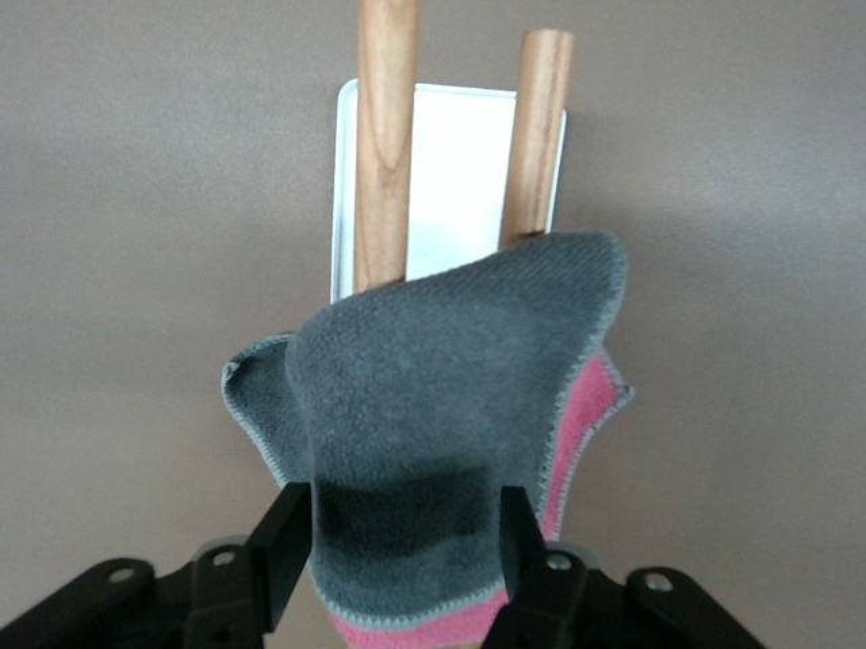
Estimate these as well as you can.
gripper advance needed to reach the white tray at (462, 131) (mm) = 100
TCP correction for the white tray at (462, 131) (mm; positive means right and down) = [+22, -149]
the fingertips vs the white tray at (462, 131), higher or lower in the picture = lower
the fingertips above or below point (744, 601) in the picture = above
